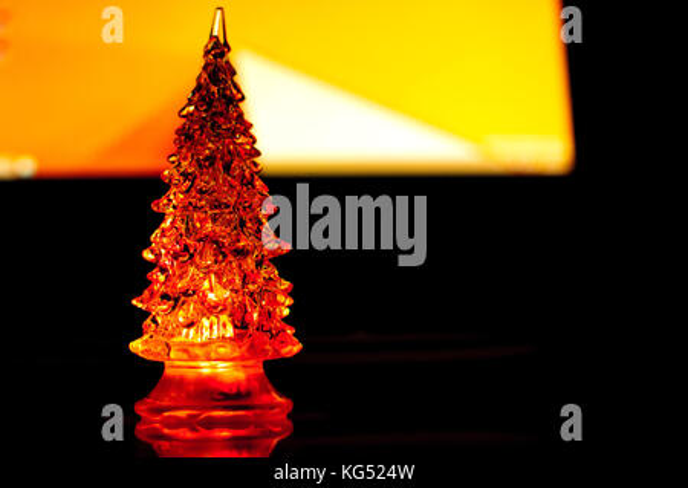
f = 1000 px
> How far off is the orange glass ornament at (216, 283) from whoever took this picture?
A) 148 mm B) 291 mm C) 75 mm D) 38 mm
B
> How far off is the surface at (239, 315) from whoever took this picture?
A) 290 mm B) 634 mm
A
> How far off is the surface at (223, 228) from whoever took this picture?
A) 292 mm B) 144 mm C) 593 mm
A
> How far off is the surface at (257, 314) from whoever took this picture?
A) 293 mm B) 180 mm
A
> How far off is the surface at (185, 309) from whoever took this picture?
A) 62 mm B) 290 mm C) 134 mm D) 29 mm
B
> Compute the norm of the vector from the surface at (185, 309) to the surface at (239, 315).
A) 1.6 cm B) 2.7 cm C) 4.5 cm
A
